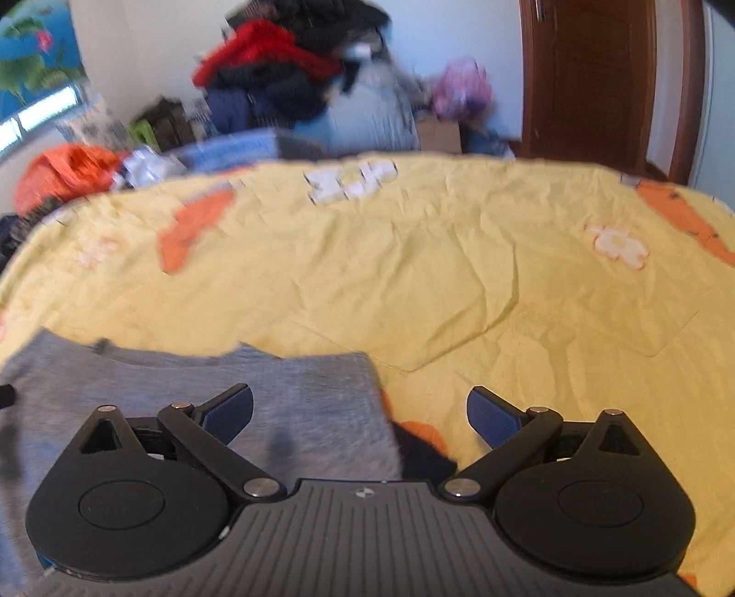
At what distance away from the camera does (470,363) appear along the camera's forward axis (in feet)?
0.618

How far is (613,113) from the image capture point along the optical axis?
4.584 feet

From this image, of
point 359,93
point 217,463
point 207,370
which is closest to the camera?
point 217,463

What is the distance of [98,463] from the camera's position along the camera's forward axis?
47 mm

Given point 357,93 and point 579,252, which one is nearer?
point 579,252

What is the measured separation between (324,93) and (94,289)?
1403 millimetres

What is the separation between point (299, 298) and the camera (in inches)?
9.79

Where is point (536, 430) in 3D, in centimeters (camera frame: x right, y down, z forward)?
(4.4, 3.1, 7.4)

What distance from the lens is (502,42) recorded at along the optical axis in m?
1.365

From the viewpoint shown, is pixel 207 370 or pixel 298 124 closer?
pixel 207 370

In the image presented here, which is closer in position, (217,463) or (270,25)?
(217,463)

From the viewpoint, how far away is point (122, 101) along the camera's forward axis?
1.701m

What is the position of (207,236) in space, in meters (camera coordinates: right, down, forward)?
(-0.163, -0.073, 0.326)

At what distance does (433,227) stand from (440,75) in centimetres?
168.2

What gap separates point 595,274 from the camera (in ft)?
0.717

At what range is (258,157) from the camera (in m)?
0.572

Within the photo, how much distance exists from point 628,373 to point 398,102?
1.564 m

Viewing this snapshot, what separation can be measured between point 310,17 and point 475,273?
1654mm

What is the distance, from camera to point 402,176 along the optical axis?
0.355 meters

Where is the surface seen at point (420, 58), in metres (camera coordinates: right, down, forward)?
(0.324, -1.414, 1.551)

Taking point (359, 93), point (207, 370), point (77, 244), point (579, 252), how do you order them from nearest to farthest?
point (207, 370)
point (579, 252)
point (77, 244)
point (359, 93)

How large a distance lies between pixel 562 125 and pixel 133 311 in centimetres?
219.5

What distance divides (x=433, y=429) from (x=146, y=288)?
290mm
